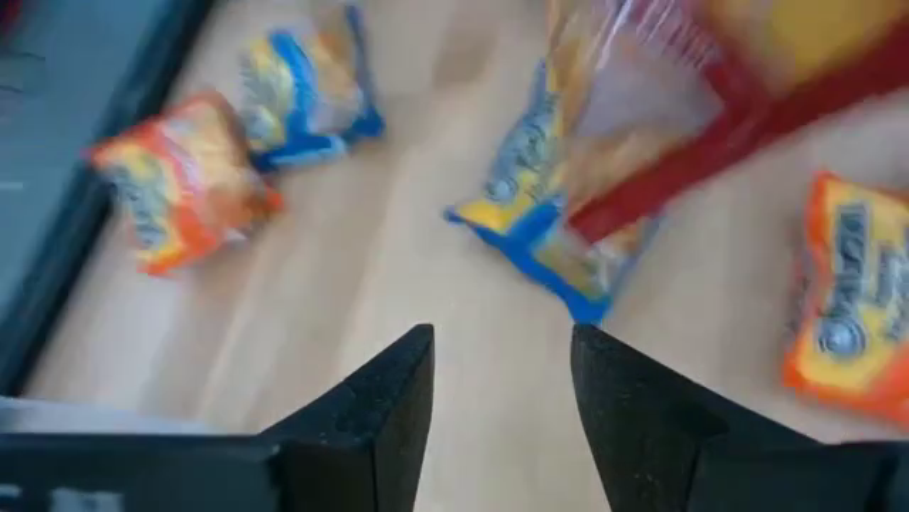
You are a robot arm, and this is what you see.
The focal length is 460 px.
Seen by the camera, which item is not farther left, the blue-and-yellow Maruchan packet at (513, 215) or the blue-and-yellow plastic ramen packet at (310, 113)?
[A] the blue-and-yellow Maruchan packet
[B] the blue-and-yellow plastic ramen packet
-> A
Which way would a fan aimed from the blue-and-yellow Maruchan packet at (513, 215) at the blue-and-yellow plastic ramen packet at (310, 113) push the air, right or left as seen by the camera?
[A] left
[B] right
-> A
